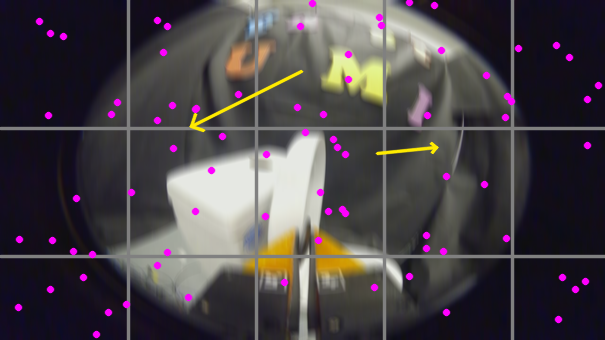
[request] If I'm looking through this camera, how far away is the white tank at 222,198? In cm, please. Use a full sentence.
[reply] The photo places the white tank at 222,198 at a depth of 15.0 cm.
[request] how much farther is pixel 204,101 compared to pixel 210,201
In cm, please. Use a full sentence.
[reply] Along the optical axis, pixel 204,101 lies beyond pixel 210,201 by 62.1 cm.
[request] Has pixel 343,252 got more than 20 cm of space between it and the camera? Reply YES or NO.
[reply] NO.
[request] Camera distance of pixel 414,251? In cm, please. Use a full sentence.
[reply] From the look of it, pixel 414,251 is 87.8 cm from the camera.
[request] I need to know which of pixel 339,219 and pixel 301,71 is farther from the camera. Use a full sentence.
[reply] Comparing how far pixel 339,219 and pixel 301,71 are from the camera, the farther is pixel 339,219.
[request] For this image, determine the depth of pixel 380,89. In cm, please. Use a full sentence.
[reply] The z-distance from the camera to pixel 380,89 is 68.0 cm.
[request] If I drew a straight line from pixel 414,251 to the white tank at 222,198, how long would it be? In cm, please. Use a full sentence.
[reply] Measured point to point, pixel 414,251 and the white tank at 222,198 are 147.2 cm apart.
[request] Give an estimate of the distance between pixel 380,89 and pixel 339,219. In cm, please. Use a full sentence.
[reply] The segment joining pixel 380,89 and pixel 339,219 has a length of 104.0 cm.
